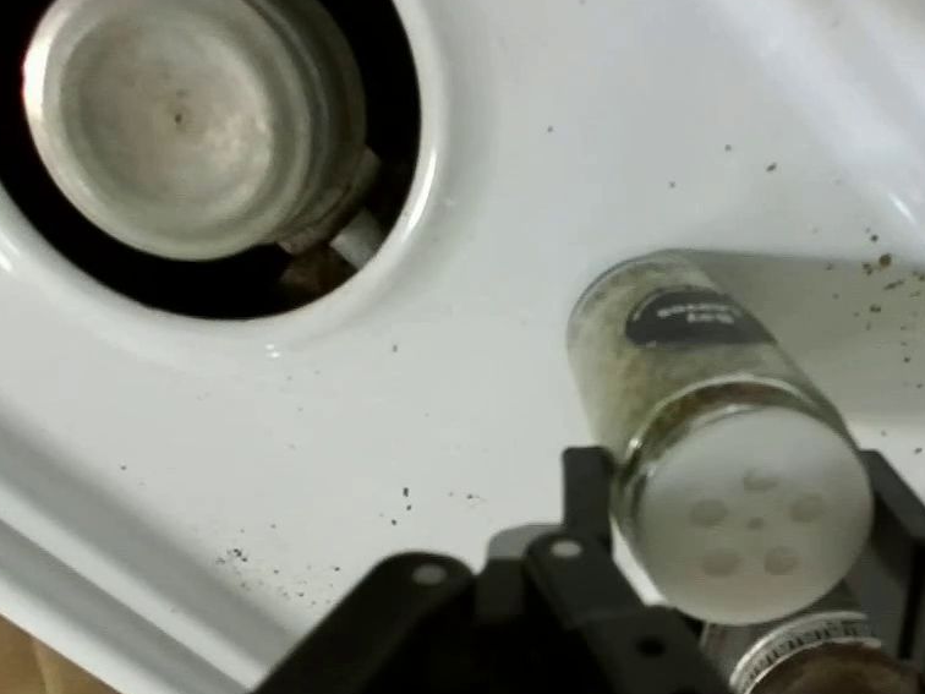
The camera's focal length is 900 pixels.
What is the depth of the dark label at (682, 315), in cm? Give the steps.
Physical size: about 2.5 cm
Opposite edges: (629, 316), (751, 315)
Size in pixels = sqrt((751 - 629)^2 + (316 - 315)^2) = 122 px
Distance = focal length * physical size / size in pixels = 900 * 2.5 / 122 = 18.4 cm
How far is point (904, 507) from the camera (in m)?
0.142
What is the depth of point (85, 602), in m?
0.241
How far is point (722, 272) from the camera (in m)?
0.219
